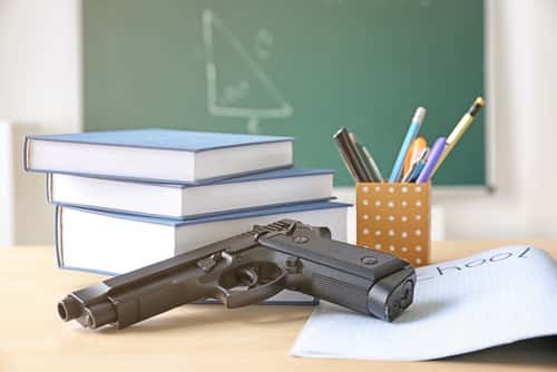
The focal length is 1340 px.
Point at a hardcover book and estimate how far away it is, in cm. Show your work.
Location: (192, 193)
Opposite edges: (49, 197), (332, 188)
Apparent size = √((332 − 49)² + (197 − 188)²) = 283 px
Physical size ≈ 22.1 cm
Distance from the camera = focal length × physical size / apparent size = 1340 × 22.1 / 283 = 104.6 cm
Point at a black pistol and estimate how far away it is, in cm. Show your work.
Location: (252, 276)
Opposite edges: (58, 303), (409, 266)
Apparent size = √((409 − 58)² + (303 − 266)²) = 353 px
Physical size ≈ 25.1 cm
Distance from the camera = focal length × physical size / apparent size = 1340 × 25.1 / 353 = 95.3 cm
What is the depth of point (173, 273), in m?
0.951
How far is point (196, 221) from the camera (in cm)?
100.1
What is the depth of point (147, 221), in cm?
100.7
